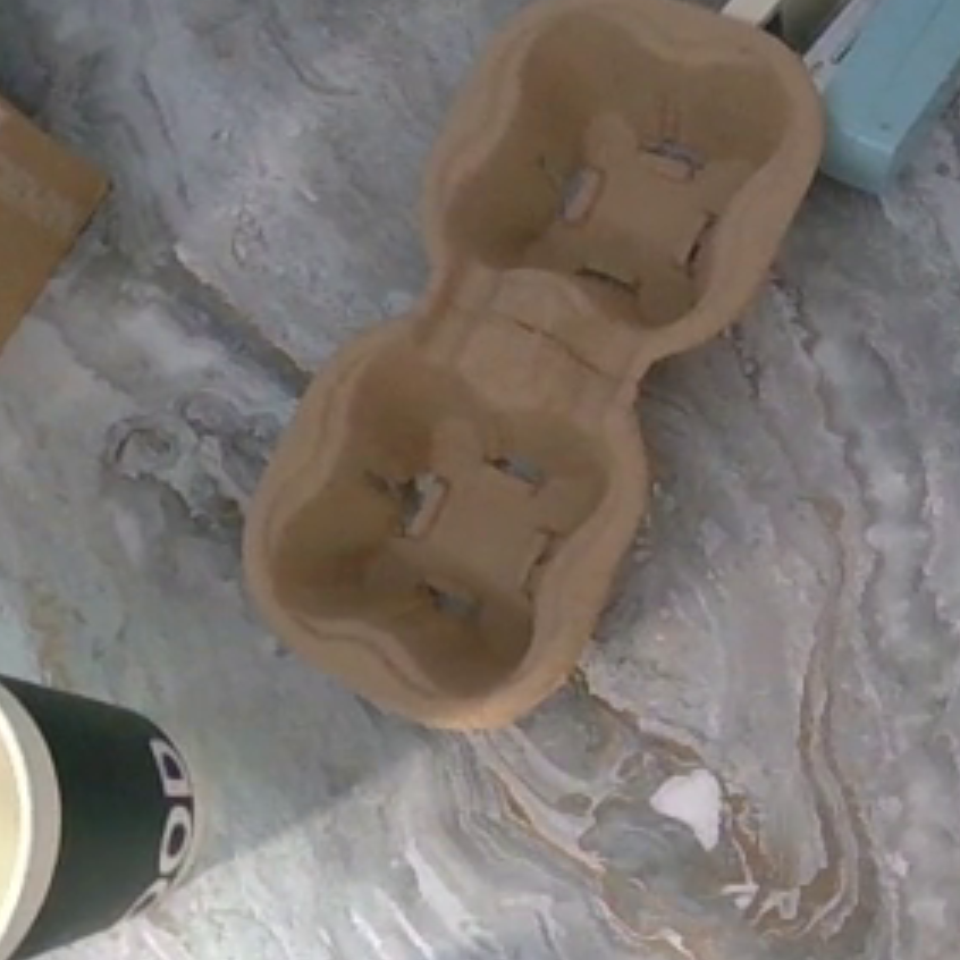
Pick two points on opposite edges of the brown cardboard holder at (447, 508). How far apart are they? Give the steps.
True span ≈ 21.3 cm
Edge pixels: (359, 692), (701, 7)
Apparent span = √((701 − 359)² + (692 − 7)²) = 766 px
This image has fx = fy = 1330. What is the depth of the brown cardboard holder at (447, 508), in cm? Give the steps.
Depth = focal length × true span / apparent span = 1330 × 21.3 / 766 = 37.0 cm
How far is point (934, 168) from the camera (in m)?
0.393
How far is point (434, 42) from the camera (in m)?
0.444
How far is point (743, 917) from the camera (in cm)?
36.3
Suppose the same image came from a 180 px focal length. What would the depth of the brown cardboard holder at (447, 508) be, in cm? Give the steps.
Depth = focal length × true span / apparent span = 180 × 21.3 / 766 = 5.0 cm
